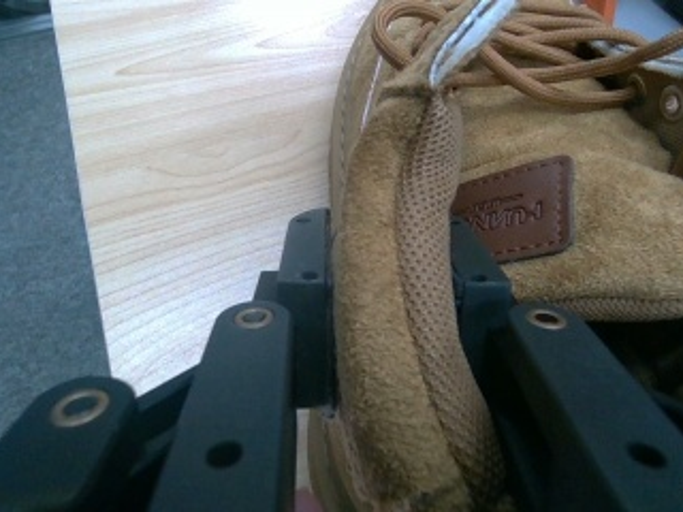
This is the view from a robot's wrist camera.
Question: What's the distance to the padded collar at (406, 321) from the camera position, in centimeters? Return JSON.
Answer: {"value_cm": 7.2}

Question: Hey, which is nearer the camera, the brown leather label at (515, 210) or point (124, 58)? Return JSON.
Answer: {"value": "brown leather label at (515, 210)"}

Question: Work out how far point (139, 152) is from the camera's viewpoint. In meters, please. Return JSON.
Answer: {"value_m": 0.227}

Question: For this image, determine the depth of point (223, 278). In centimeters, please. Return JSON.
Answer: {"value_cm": 20.7}

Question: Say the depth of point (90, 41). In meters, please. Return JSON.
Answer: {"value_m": 0.249}

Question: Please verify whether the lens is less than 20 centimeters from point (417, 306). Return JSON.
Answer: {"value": true}

